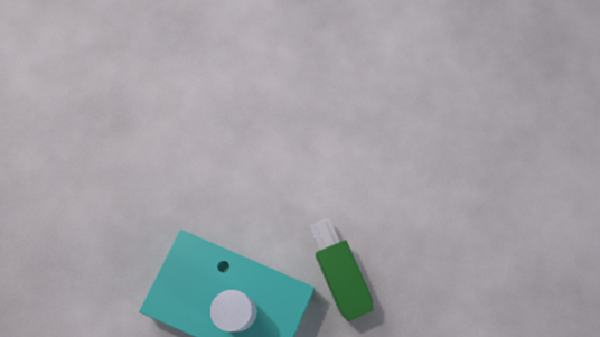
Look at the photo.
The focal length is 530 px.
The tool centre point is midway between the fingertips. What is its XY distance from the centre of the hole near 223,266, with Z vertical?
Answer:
About 8 cm.
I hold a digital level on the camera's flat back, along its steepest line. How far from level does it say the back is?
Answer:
About 17°.
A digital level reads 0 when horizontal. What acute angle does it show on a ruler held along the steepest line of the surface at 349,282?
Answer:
About 0°.
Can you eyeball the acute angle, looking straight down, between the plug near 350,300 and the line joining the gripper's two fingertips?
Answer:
About 68°.
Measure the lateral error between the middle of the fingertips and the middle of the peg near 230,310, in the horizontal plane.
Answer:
About 6 cm.
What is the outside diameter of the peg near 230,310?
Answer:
About 2 cm.
